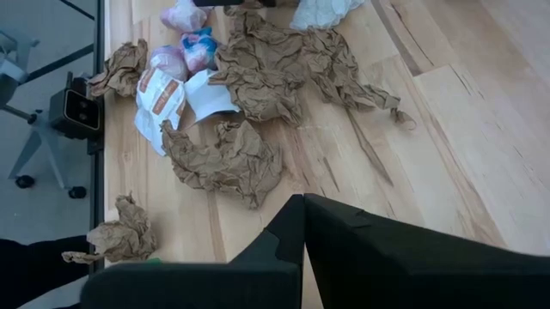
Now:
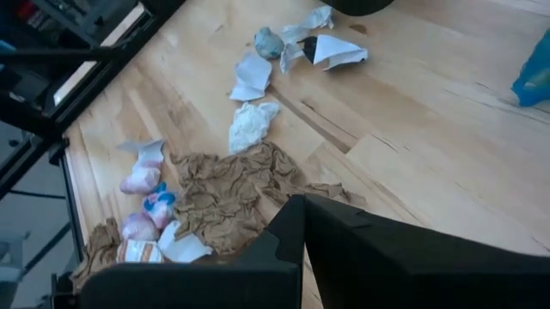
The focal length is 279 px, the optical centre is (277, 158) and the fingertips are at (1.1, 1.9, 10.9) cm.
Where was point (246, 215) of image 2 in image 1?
[285, 92]
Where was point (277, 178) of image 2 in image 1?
[337, 67]
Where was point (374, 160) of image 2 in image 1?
[441, 93]
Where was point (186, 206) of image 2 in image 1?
[230, 57]
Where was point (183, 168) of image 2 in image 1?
[238, 20]
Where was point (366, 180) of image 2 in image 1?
[422, 109]
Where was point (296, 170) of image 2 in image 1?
[357, 69]
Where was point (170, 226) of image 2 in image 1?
[203, 72]
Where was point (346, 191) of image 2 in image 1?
[398, 111]
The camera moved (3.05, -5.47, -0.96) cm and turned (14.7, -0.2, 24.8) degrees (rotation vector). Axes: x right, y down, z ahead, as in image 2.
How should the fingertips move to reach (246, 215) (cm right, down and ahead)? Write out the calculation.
Match in image 1: (285, 92)
Lens distortion: small
Without the rotation = (285, 92) rotated by (-14.7, 0.2, -24.8) degrees = (273, 165)
Parallax in y = 165 - 215 = -50 px
Pixels from centre = 165 - 158 = 7 px
Depth = (focal length * move down - pixels from centre * move ahead) / parallax = (279 * (-5.47) - 7 * (-0.96)) / (-50) = (-1526.13 - (-6.72)) / (-50) = -1519.41 / (-50) = 30.4 cm
Right of the camera = (x - centre x) * depth / focal length = (246 - 277) * 30.4 / 279 = -3.4 cm
Down from the camera = (y - centre y) * depth / focal length = (215 - 158) * 30.4 / 279 = 6.2 cm
From the fingertips = (right, down, depth) - fingertips = (-3.4, 6.2, 30.4) - (1.1, 1.9, 10.9) = (-4.5, 4.3, 19.5) cm
Is that point where the fingertips would close? no
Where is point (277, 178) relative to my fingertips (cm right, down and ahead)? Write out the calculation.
Match in image 1: (337, 67)
Lens distortion: small
Without the rotation = (337, 67) rotated by (-14.7, 0.2, -24.8) degrees = (308, 124)
Parallax in y = 124 - 178 = -54 px
Pixels from centre = 124 - 158 = -34 px
Depth = (focal length * move down - pixels from centre * move ahead) / parallax = (279 * (-5.47) - (-34) * (-0.96)) / (-54) = (-1526.13 - 32.64) / (-54) = -1558.77 / (-54) = 28.9 cm
Right of the camera = (x - centre x) * depth / focal length = (277 - 277) * 28.9 / 279 = 0.0 cm
Down from the camera = (y - centre y) * depth / focal length = (178 - 158) * 28.9 / 279 = 2.1 cm
From the fingertips = (right, down, depth) - fingertips = (0.0, 2.1, 28.9) - (1.1, 1.9, 10.9) = (-1.1, 0.2, 18.0) cm
Is that point where the fingertips would close? no
